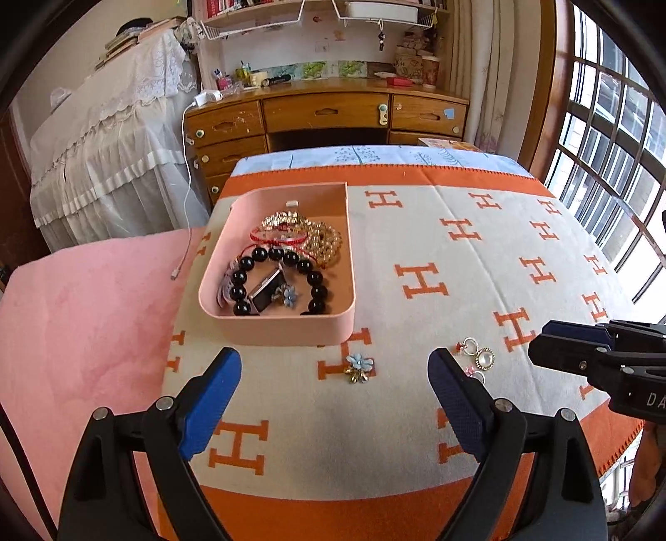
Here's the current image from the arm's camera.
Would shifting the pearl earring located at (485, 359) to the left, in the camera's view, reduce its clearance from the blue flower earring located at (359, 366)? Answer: Yes
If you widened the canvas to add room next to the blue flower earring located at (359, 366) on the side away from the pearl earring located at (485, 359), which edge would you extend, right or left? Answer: Left
